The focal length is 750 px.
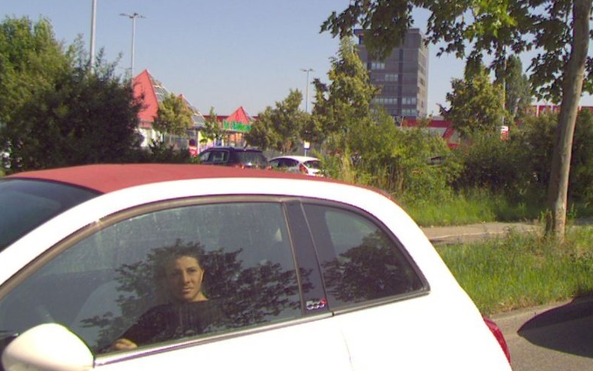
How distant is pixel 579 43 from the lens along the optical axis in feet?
35.0

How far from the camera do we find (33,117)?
566 inches

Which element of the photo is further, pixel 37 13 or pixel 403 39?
pixel 37 13

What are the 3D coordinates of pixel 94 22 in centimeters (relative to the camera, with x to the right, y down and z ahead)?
(-911, -704, 3335)

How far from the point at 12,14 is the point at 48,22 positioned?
5.28 ft

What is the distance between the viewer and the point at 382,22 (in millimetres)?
12134

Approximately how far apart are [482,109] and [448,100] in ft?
6.24

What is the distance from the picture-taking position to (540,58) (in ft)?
45.2

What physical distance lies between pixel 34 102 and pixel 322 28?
7.39 meters

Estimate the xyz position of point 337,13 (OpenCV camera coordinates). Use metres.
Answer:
(0.49, -2.02, 9.03)

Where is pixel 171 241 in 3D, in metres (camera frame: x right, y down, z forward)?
(-0.57, 0.24, 3.38)

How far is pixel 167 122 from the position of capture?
51527 mm

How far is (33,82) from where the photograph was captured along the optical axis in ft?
48.2

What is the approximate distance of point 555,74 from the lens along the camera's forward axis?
13.4m

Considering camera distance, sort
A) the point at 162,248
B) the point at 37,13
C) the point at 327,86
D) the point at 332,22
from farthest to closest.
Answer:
1. the point at 37,13
2. the point at 327,86
3. the point at 332,22
4. the point at 162,248

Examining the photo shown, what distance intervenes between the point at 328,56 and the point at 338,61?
1.36 feet

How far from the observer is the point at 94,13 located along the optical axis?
1315 inches

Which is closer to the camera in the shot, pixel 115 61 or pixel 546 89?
pixel 546 89

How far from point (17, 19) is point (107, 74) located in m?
21.7

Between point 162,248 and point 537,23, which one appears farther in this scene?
point 537,23

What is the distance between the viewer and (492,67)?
14331 millimetres

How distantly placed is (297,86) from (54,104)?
3434cm

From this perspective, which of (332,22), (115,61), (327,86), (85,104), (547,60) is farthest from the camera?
(327,86)
